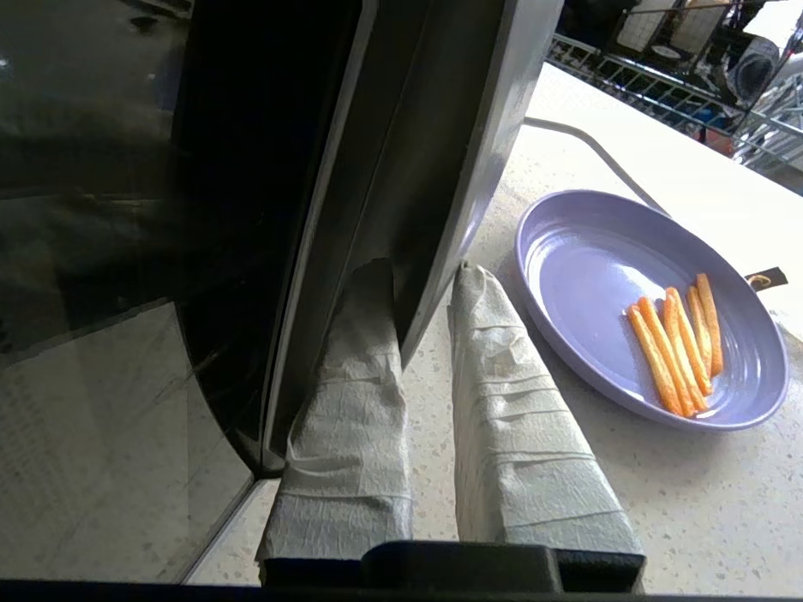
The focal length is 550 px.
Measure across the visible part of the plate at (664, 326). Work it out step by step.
Physical size ~ 19.8 cm
Edges: (523, 217), (774, 412)
Apparent size = sqrt((774 - 523)**2 + (412 - 217)**2) = 318 px
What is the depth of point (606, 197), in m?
0.430
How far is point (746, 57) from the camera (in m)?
0.885
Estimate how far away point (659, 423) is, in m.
0.339
